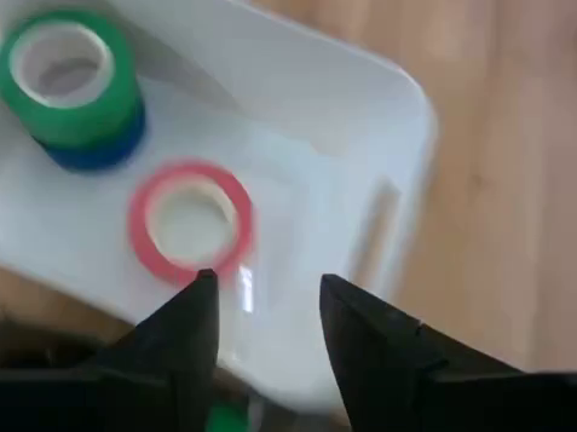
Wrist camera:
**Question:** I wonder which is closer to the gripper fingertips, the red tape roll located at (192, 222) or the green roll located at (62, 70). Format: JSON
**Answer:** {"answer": "red tape roll"}

